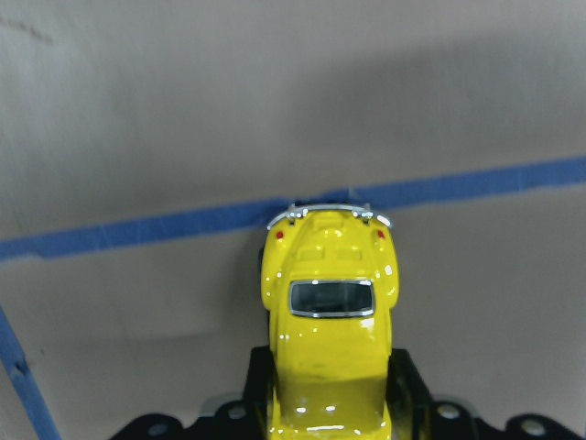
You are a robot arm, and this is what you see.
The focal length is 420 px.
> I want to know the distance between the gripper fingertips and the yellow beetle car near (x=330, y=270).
4.8 centimeters
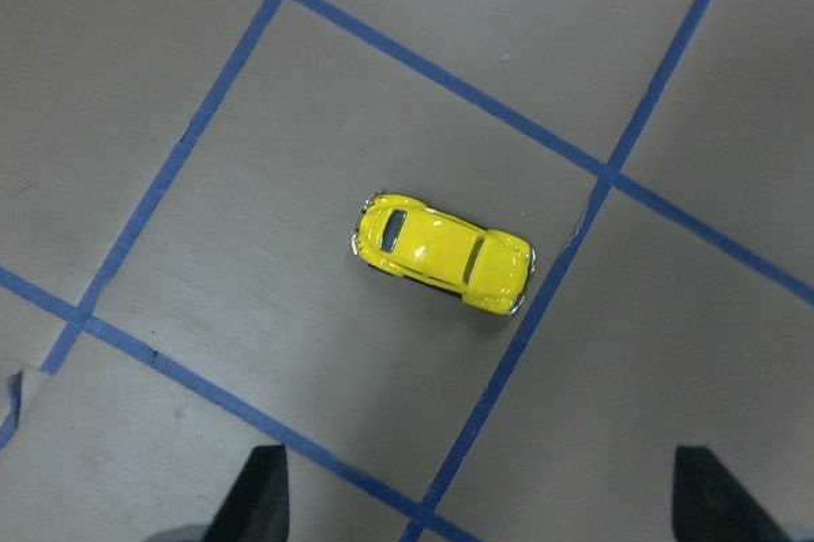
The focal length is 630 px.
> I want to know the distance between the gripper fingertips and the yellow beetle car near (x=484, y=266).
20.7 centimeters
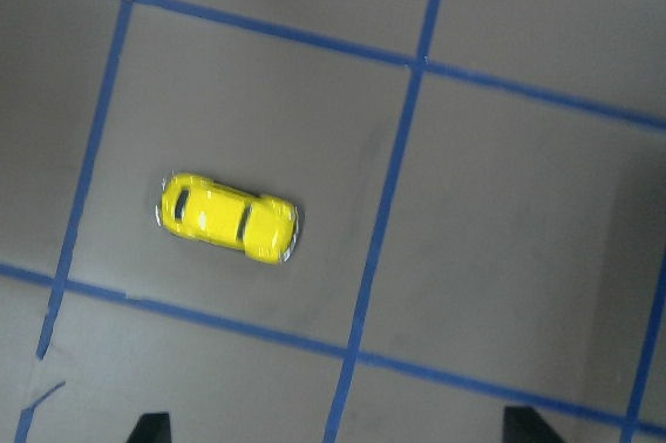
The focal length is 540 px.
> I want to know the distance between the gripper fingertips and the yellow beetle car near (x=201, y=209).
27.9 centimeters
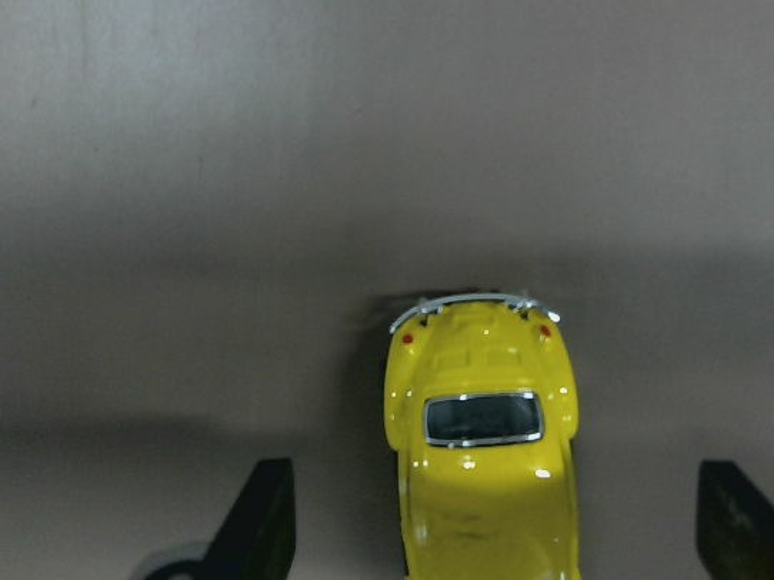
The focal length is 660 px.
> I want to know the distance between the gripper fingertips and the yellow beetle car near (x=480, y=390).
3.2 centimeters
